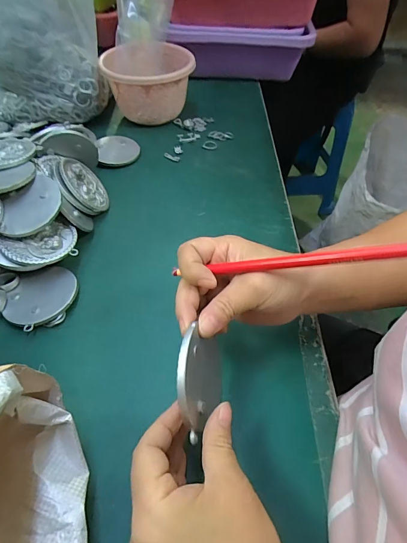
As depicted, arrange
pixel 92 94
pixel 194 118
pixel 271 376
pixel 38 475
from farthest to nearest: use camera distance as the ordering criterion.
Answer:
pixel 194 118
pixel 92 94
pixel 271 376
pixel 38 475

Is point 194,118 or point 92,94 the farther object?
point 194,118

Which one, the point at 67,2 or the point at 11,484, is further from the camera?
the point at 67,2

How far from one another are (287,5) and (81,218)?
0.535 metres

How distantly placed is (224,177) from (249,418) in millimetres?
335

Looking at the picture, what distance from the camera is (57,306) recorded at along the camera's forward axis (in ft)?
1.081

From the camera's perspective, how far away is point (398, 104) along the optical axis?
2.043 meters

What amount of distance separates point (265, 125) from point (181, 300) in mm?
477

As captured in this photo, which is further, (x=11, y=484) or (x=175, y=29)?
(x=175, y=29)

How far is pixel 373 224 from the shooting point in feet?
2.766

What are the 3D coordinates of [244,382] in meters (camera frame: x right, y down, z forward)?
(0.037, 0.100, 0.300)

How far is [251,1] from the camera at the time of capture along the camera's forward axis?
578 mm

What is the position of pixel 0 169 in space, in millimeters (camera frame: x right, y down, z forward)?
(-211, -106, 349)

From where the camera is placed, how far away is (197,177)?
0.484m

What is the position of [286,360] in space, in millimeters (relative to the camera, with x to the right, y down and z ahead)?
(77, 83, 314)

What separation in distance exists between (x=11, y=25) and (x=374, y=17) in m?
0.801

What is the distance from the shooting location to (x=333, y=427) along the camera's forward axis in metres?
0.272

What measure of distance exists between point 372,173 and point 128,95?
0.816m

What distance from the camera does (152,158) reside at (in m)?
0.514

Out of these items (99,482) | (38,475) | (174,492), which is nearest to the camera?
(174,492)

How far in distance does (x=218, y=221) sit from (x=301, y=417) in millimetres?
248

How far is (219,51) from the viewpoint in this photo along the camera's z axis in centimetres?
61.1

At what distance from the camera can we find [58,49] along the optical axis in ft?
1.651
